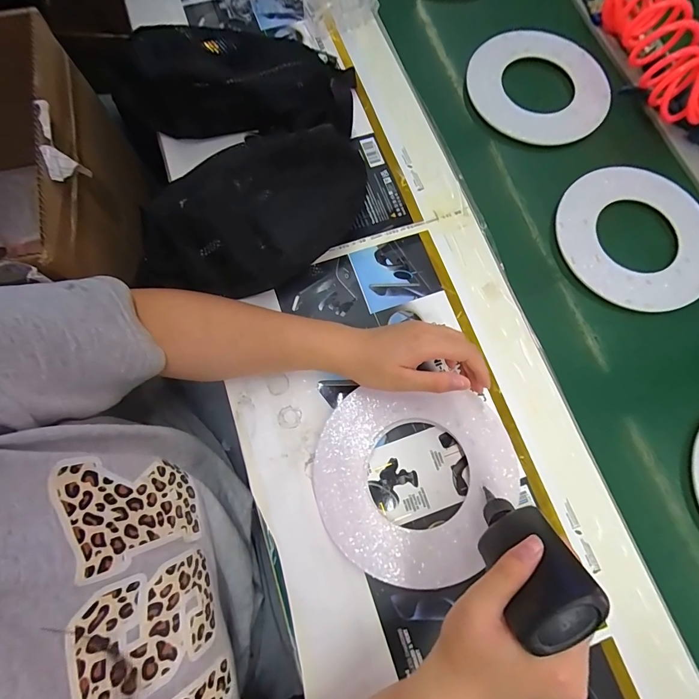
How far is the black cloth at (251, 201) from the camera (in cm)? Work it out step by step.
Edge pixels: (137, 284), (366, 169)
Physical size ≈ 27.6 cm
Size in pixels = √((366 − 137)² + (284 − 169)²) = 256 px
Focal length ≈ 380 px
Distance from the camera = focal length × physical size / size in pixels = 380 × 27.6 / 256 = 41.0 cm
